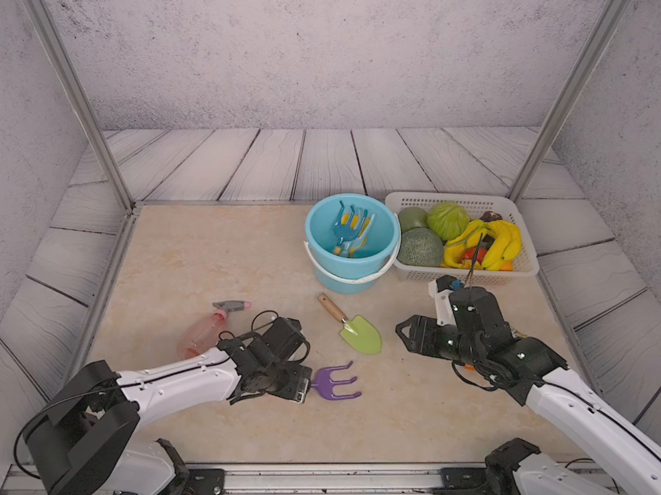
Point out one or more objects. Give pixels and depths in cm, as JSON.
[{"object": "blue rake yellow handle", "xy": [353, 221], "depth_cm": 101.3}, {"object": "yellow toy shovel", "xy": [364, 232], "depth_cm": 100.4}, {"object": "dark green melon", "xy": [418, 247], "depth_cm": 97.3}, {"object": "green cabbage", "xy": [447, 220], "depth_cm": 99.9}, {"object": "green trowel wooden handle", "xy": [359, 335], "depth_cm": 94.8}]
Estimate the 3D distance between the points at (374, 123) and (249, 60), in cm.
35.6
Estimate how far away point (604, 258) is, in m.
0.910
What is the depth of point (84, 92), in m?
0.993
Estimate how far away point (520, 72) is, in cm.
96.2
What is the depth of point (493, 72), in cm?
96.3
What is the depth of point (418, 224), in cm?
107.0
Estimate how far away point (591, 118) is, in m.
0.940
